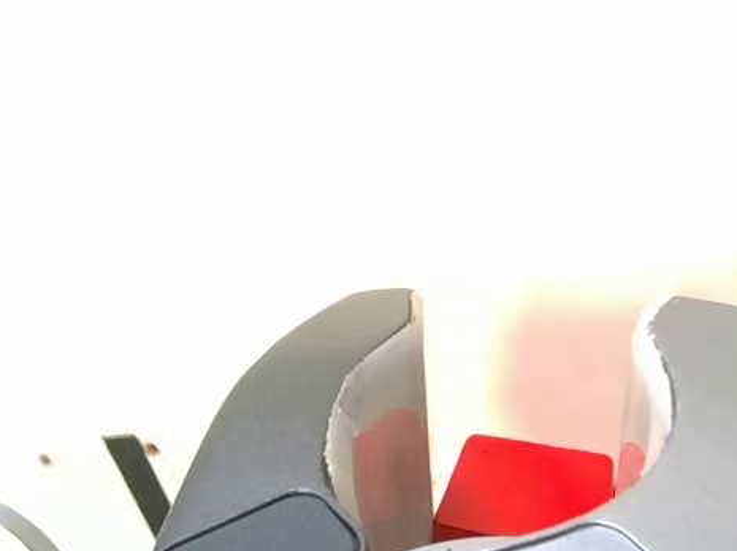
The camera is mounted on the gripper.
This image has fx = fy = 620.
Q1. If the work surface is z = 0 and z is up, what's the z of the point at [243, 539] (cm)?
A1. 15 centimetres

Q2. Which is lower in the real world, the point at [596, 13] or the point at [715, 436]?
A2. the point at [596, 13]

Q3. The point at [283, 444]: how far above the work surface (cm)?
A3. 13 centimetres

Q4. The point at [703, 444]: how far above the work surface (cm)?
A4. 13 centimetres

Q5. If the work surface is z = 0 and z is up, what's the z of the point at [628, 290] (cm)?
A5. 0 centimetres

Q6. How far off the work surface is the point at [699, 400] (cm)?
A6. 12 centimetres

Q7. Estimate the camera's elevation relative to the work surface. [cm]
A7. 19 centimetres

